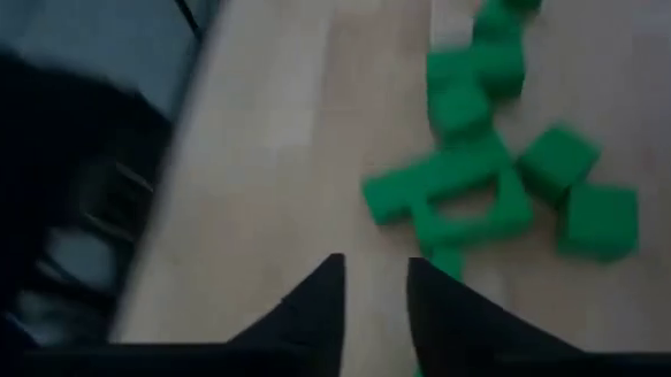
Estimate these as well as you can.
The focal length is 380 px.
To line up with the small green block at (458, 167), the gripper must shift right.
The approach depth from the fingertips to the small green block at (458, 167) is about 12.4 centimetres.
